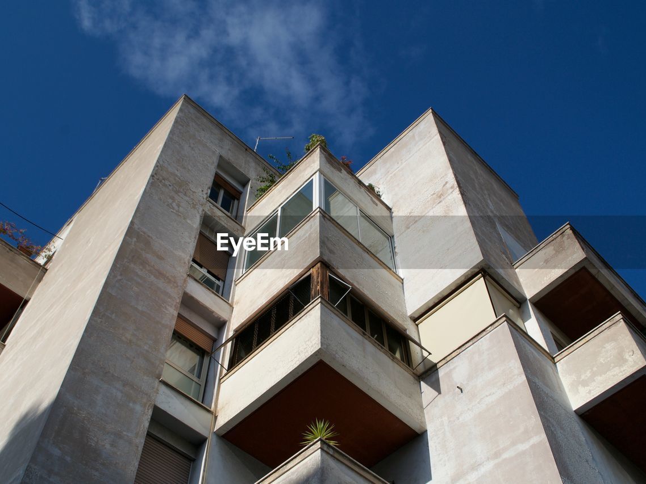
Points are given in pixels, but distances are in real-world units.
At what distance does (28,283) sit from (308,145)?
8611mm

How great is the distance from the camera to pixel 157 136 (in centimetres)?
1898

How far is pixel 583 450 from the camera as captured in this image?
988 cm

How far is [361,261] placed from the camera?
46.8 ft

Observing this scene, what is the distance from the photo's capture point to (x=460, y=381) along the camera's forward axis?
1141cm

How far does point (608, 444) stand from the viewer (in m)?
10.8

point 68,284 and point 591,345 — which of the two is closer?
point 591,345

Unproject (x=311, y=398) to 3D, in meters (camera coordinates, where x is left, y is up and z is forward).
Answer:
(0.19, -2.59, 11.16)

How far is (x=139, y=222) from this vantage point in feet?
46.3

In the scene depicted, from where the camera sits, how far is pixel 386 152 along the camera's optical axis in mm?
19998

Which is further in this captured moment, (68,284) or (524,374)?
(68,284)

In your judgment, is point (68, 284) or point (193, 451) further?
point (68, 284)

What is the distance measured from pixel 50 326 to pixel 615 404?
999cm

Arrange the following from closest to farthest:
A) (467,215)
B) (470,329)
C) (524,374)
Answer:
(524,374), (470,329), (467,215)

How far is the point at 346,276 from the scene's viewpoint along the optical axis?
1331cm

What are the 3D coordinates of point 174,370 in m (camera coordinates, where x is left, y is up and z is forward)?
(2.81, -2.43, 12.72)

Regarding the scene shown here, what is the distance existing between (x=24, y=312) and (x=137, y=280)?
14.0ft

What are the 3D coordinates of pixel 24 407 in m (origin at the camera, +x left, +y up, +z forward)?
(4.67, -2.59, 10.48)

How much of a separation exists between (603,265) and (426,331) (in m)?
3.94

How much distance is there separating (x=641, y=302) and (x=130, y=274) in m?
10.8

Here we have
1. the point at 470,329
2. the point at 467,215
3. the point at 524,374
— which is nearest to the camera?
the point at 524,374

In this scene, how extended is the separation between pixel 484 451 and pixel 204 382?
5.62 metres

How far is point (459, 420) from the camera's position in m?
10.8
